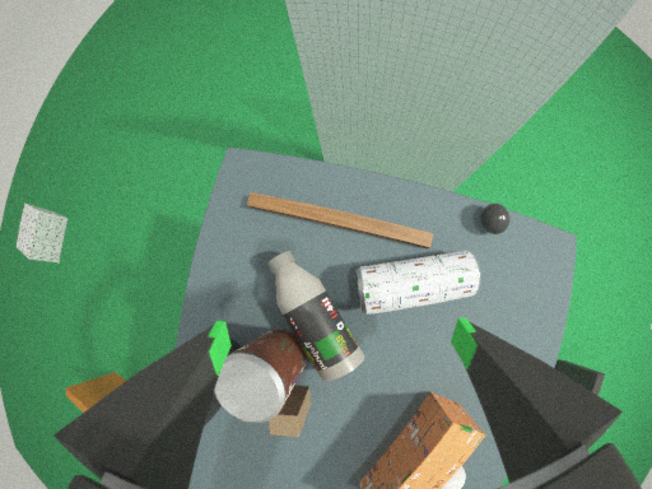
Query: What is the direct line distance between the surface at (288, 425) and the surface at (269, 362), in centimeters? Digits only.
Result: 8.6
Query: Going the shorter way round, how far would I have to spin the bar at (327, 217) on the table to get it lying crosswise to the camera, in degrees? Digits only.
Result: 14
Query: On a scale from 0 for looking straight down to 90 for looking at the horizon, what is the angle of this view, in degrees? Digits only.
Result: 9
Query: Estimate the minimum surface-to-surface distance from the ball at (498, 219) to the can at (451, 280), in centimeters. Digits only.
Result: 4.3
